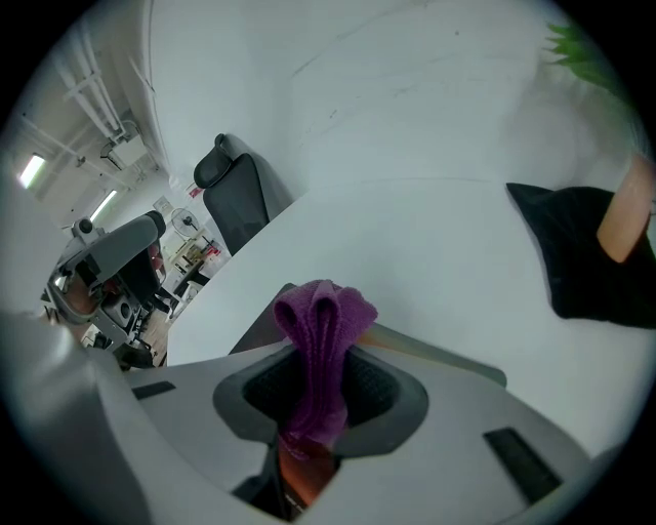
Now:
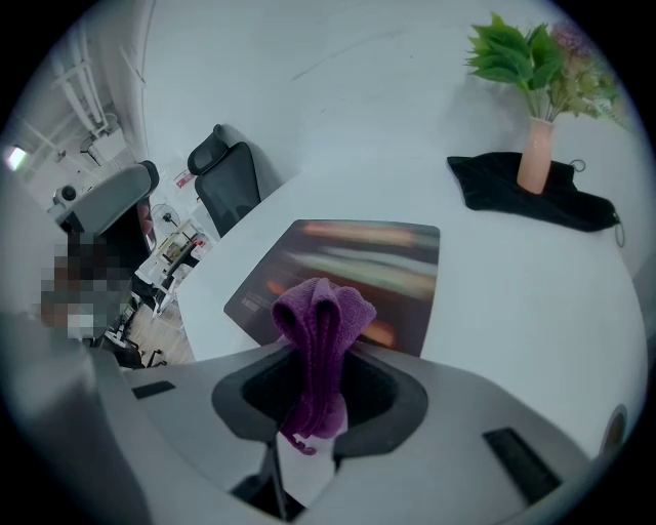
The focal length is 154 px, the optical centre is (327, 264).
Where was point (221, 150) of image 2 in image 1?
[225, 163]
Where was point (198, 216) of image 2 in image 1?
[210, 227]
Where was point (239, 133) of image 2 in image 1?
[243, 144]
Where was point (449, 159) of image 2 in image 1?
[510, 187]
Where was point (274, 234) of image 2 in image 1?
[259, 300]
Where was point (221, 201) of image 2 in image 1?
[229, 217]
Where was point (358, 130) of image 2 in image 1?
[382, 138]
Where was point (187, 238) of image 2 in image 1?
[206, 241]
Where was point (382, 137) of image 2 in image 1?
[417, 149]
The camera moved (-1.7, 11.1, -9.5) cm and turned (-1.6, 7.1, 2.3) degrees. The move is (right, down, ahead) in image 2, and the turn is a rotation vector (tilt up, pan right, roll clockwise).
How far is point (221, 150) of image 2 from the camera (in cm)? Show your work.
Match in image 1: (225, 163)
Lens distortion: too large to triangulate
Depth by eye ≈ 55.3 cm
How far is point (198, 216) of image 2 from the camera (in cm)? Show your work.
Match in image 1: (210, 227)
Lens distortion: too large to triangulate
Depth by eye ≈ 108.2 cm
